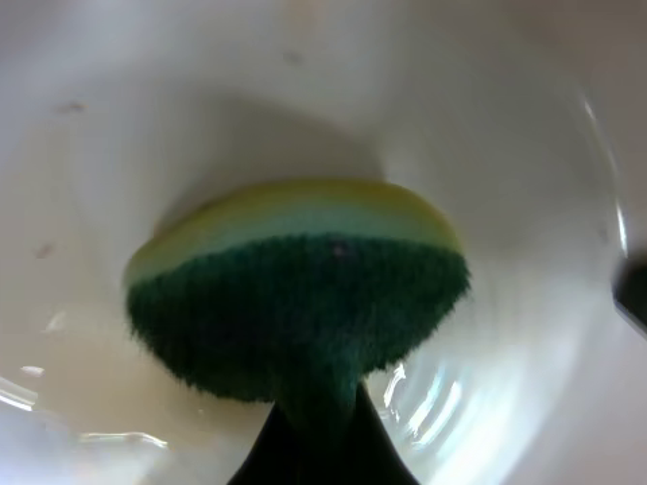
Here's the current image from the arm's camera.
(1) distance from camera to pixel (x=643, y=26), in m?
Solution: 0.108 metres
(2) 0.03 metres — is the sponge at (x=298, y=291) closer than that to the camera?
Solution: No
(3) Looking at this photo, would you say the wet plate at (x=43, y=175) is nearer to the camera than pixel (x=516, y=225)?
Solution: Yes
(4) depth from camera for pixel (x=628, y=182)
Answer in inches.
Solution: 4.6 inches
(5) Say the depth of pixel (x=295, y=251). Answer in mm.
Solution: 81 millimetres
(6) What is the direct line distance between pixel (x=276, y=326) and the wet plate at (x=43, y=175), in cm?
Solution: 5.0 centimetres
